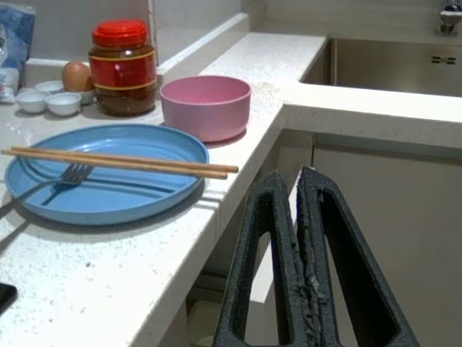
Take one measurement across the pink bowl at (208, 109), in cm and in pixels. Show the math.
Actual size ≈ 10.5 cm
Edges: (162, 109), (249, 109)
Apparent size = 249 − 162 = 87 px
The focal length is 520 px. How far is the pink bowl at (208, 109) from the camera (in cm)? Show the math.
Depth = focal length × actual size / apparent size = 520 × 10.5 / 87 = 62.8 cm
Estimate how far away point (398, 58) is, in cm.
116.2
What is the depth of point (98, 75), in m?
0.686
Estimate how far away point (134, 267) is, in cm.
42.3
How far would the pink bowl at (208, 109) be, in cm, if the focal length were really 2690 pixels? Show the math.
Depth = focal length × actual size / apparent size = 2690 × 10.5 / 87 = 324.7 cm
